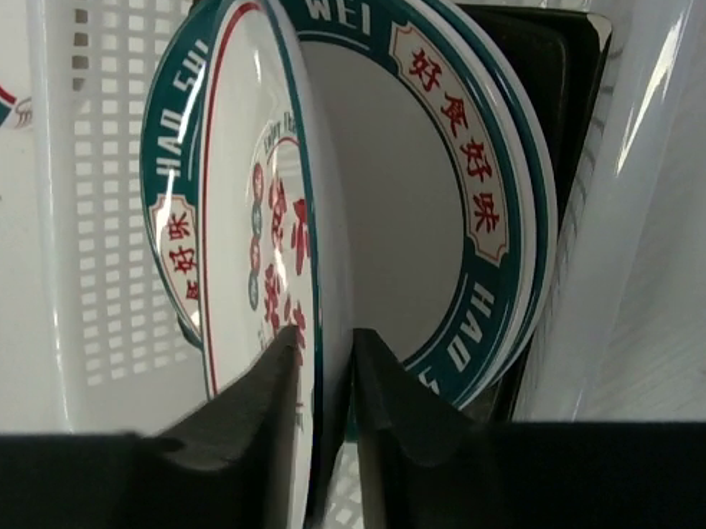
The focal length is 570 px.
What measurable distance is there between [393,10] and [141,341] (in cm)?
24.5

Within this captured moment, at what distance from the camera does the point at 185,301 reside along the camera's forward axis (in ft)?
0.916

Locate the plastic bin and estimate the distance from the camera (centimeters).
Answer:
(109,122), 27.9 centimeters

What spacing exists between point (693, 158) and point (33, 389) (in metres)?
0.580

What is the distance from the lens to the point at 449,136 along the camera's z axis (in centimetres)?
18.5

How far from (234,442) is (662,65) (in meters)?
0.122

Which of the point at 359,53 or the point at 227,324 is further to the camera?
the point at 227,324

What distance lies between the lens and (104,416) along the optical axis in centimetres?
32.3

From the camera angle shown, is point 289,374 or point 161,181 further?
point 161,181

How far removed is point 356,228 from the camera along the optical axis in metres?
0.214

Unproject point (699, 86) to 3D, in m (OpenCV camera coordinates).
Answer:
(0.126, -0.065, 0.206)

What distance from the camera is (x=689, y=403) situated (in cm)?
23.2

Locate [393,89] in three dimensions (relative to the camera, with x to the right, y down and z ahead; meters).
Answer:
(0.014, -0.060, 0.192)

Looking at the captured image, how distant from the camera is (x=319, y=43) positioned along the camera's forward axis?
202 millimetres

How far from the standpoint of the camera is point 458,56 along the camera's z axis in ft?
0.562

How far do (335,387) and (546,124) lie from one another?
0.429 ft

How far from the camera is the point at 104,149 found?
28.2 cm

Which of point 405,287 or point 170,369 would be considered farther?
point 170,369
